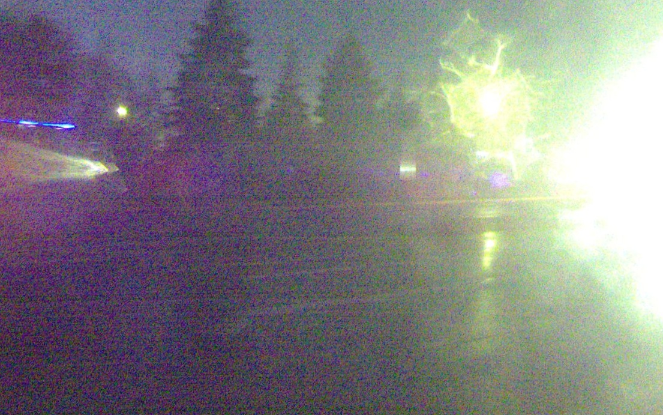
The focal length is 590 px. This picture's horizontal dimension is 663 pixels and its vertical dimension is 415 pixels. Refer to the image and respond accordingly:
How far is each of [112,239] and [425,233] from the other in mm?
7015

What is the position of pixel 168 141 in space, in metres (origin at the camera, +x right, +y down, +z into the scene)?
(-6.80, -2.65, 24.46)

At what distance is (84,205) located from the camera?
1814 cm

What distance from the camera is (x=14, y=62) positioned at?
20.6 m

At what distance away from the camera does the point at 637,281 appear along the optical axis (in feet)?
25.3

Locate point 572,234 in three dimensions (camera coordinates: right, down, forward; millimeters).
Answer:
(5044, 543, 12450)

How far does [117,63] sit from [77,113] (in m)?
2.81

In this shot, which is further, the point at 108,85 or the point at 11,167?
the point at 108,85

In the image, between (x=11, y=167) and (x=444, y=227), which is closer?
(x=444, y=227)

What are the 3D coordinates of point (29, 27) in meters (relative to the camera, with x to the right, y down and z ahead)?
(-10.61, -6.07, 20.44)

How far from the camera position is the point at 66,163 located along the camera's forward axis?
74.4ft

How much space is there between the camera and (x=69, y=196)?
2136 cm

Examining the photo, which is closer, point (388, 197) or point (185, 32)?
point (388, 197)

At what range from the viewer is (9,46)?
20507 mm

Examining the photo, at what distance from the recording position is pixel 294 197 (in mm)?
22655

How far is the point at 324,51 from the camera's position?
133 feet

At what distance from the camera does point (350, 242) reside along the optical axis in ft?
35.7

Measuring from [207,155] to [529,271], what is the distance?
775 inches

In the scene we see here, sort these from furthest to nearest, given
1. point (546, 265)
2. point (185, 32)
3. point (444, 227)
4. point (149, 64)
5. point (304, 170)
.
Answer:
point (185, 32), point (149, 64), point (304, 170), point (444, 227), point (546, 265)

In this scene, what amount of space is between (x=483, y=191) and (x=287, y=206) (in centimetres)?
1243

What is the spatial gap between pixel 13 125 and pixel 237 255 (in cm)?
1764

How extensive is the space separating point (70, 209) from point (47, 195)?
13.6 ft

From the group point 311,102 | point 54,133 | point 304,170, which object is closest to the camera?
point 54,133
